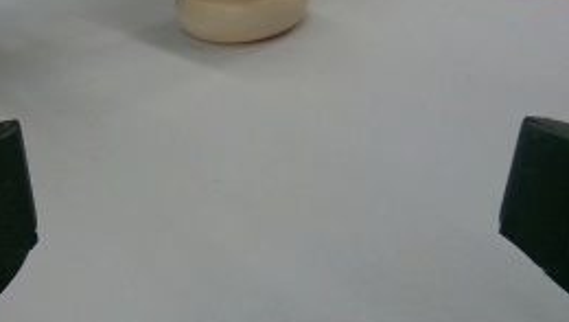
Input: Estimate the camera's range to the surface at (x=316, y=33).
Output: 34.6 centimetres.
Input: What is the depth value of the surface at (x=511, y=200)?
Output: 9.3 centimetres.
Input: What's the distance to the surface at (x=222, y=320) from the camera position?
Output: 16.2 centimetres.
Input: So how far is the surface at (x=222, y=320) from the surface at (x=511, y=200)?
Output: 10.4 centimetres.
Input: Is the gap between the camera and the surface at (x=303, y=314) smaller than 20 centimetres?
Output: Yes.
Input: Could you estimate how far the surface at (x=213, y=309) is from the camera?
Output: 16.6 centimetres.
